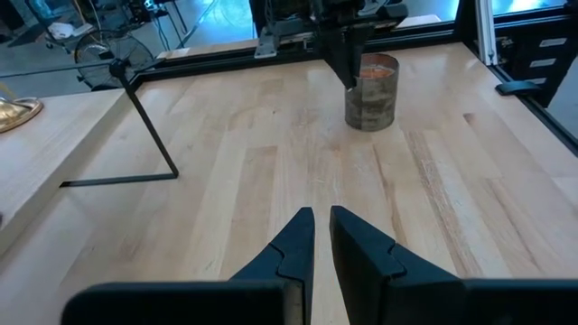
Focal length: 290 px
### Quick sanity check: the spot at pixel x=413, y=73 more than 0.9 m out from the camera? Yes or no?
no

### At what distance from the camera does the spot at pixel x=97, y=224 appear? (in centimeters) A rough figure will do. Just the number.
38

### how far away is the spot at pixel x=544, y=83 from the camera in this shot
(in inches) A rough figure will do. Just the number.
26

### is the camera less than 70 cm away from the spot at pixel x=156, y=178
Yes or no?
yes

